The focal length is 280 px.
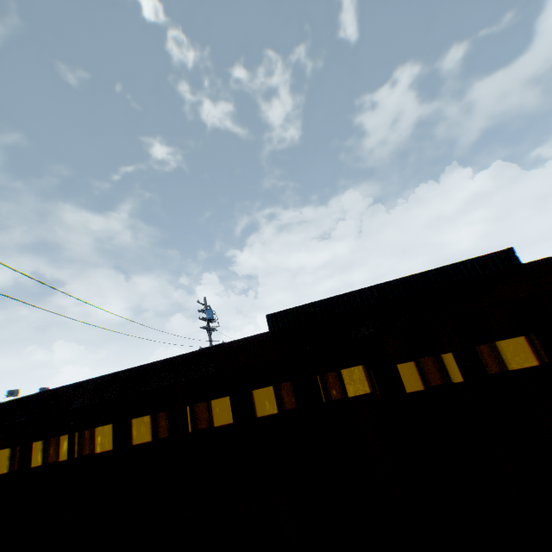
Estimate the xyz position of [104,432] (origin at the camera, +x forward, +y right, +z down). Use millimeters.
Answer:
(1942, -1205, 1102)

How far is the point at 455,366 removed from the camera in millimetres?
1573

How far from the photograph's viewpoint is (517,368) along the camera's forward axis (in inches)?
59.2

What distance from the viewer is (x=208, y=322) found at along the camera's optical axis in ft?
68.3

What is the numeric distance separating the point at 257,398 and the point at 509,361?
1462mm

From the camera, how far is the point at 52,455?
200 cm

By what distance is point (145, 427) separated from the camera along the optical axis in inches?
74.2

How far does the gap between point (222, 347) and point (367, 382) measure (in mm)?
970

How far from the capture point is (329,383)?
172 centimetres

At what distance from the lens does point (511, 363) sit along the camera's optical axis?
152 centimetres

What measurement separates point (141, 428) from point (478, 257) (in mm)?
15571

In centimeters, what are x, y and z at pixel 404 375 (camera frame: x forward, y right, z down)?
(162, 76, 58)

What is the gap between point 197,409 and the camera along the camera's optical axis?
1860 mm

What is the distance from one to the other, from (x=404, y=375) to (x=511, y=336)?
62 cm

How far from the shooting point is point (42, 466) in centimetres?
198

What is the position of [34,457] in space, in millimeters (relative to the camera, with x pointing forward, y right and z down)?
(2010, -1762, 1322)
